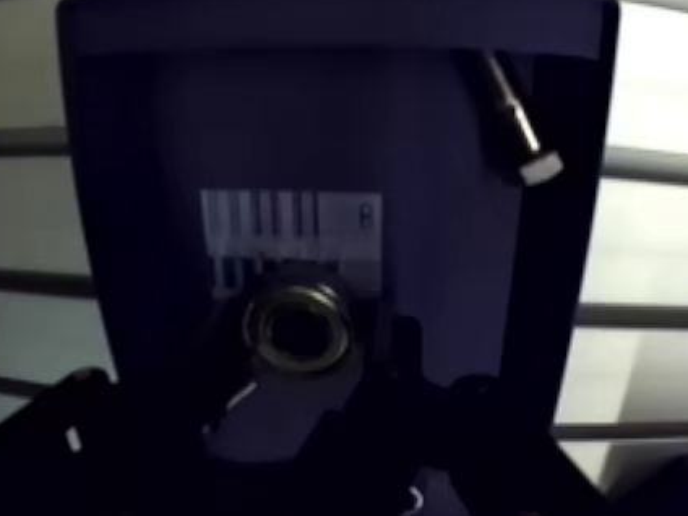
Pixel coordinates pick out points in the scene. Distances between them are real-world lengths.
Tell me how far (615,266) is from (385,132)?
8.0cm

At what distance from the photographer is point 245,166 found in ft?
0.537

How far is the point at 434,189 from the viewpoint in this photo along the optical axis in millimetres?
161

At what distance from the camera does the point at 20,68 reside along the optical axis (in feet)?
0.538

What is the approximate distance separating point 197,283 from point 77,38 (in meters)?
0.081

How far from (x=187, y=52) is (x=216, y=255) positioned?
5.8 cm

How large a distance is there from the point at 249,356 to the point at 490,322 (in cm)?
7.1

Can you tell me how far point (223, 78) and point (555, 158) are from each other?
0.280ft

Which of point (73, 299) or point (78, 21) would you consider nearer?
point (78, 21)

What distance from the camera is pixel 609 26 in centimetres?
11.5

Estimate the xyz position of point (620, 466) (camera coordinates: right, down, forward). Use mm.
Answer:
(104, 81, 212)

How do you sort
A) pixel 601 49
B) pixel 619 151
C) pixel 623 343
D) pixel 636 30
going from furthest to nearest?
pixel 623 343, pixel 619 151, pixel 636 30, pixel 601 49

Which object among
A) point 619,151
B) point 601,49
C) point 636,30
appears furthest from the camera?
point 619,151

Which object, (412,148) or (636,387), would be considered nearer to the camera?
(412,148)

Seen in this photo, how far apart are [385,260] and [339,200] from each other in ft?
0.070

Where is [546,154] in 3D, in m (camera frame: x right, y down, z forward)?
(0.047, -0.024, 0.138)

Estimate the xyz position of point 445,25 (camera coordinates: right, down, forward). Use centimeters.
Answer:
(2.0, -4.8, 12.1)

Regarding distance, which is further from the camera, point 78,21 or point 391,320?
point 391,320

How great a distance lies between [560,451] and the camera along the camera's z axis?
0.104 meters

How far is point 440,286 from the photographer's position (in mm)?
174

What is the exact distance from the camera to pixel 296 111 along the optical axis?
15.6cm

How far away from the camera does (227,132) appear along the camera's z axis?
16.0 cm

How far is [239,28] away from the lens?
125mm
